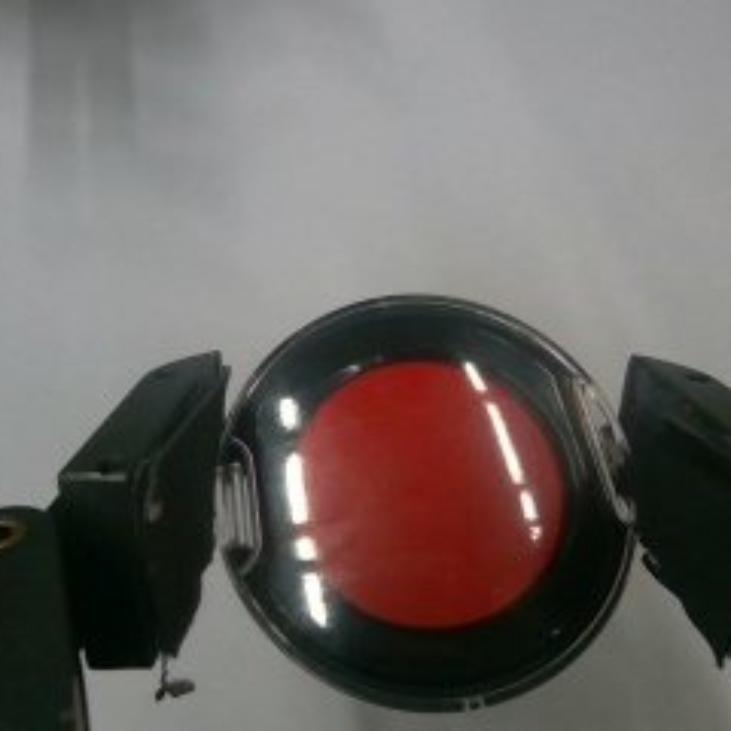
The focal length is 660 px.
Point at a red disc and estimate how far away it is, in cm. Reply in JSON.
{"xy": [421, 476], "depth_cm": 8.0}
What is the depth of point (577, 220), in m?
0.233
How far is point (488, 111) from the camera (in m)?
0.256
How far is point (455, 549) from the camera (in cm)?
7.5
